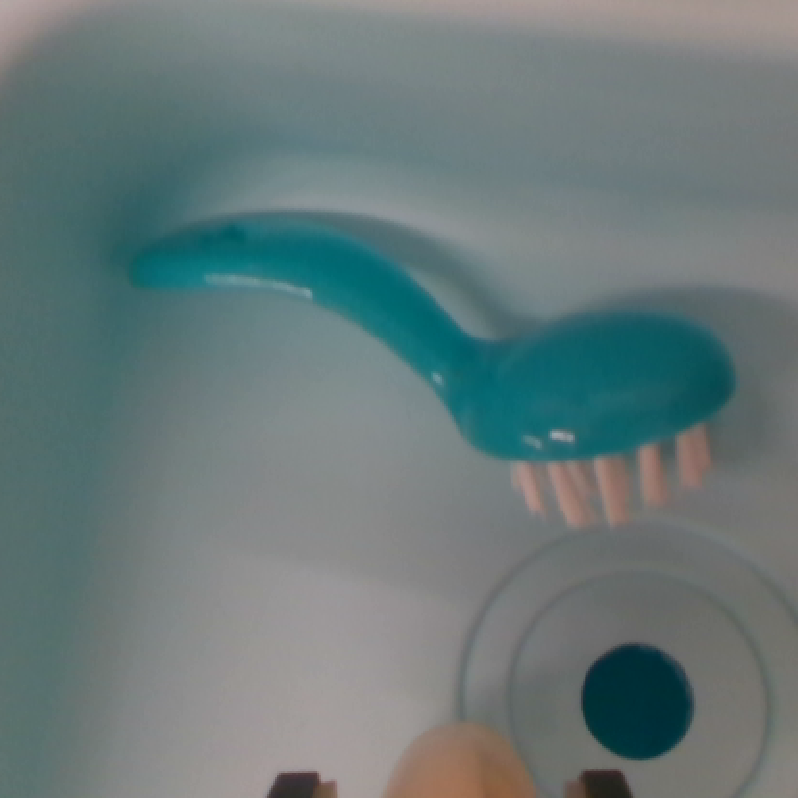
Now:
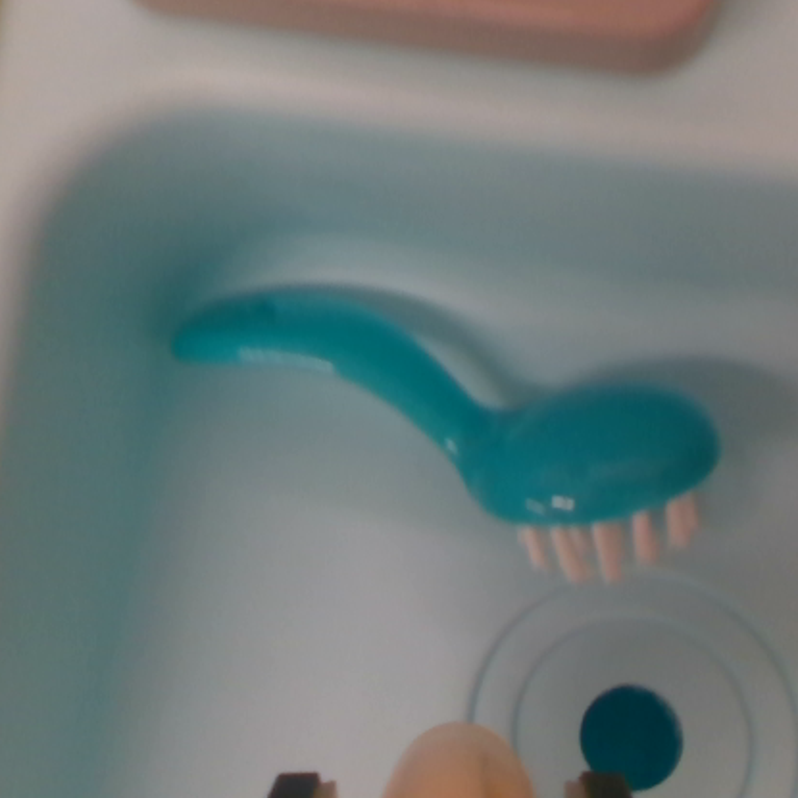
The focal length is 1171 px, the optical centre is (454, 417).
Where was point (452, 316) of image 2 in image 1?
[441, 244]
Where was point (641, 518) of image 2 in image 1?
[649, 453]
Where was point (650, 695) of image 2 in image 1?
[659, 654]
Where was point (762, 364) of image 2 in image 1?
[779, 293]
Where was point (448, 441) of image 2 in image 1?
[435, 373]
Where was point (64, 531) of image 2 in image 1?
[9, 471]
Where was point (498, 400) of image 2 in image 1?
[490, 332]
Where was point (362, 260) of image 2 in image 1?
[342, 183]
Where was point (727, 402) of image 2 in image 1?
[741, 336]
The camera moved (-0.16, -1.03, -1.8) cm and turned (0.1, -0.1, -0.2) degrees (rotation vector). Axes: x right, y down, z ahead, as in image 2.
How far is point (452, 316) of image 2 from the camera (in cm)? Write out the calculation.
Match in image 1: (441, 244)
Lens distortion: small
Corrected for the turn = (441, 244) rotated by (-0.1, 0.1, 0.2) degrees = (444, 246)
Parallax in y = 246 - 316 = -70 px
Pixels from centre = 246 - 417 = -171 px
Depth = (focal length * move down - pixels from centre * move ahead) / parallax = (1171 * (-1.03) - (-171) * (-1.8)) / (-70) = (-1206.13 - 307.8) / (-70) = -1513.93 / (-70) = 21.6 cm
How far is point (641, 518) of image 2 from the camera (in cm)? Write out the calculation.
Match in image 1: (649, 453)
Lens distortion: small
Corrected for the turn = (649, 453) rotated by (-0.1, 0.1, 0.2) degrees = (651, 456)
Parallax in y = 456 - 518 = -62 px
Pixels from centre = 456 - 417 = 39 px
Depth = (focal length * move down - pixels from centre * move ahead) / parallax = (1171 * (-1.03) - 39 * (-1.8)) / (-62) = (-1206.13 - (-70.2)) / (-62) = -1135.93 / (-62) = 18.3 cm
